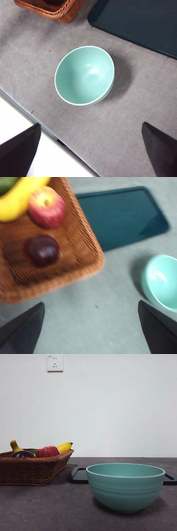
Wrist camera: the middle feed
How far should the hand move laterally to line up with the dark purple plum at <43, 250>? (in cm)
left: 8.3 centimetres
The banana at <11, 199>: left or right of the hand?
left
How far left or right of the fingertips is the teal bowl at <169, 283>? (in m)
right: 0.191 metres
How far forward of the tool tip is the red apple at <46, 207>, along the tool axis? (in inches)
8.5 inches
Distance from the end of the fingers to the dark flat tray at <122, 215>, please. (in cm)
37.4 centimetres
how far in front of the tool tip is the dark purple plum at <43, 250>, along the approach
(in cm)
16.7 centimetres
